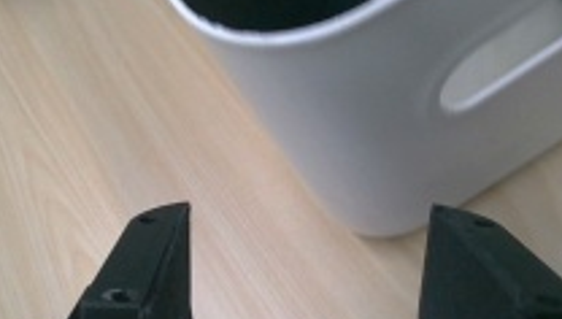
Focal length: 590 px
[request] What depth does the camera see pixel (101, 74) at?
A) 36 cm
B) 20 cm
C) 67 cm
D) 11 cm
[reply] A)
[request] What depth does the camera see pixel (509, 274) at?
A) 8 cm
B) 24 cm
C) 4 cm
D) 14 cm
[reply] A)
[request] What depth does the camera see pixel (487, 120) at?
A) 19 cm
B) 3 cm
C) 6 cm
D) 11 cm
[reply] A)
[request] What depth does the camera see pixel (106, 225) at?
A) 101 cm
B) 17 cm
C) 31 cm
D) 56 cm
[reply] C)
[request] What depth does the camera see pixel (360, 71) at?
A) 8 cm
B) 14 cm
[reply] B)
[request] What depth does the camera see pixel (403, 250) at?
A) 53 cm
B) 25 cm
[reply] B)
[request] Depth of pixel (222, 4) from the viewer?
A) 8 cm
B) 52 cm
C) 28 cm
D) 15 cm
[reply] D)
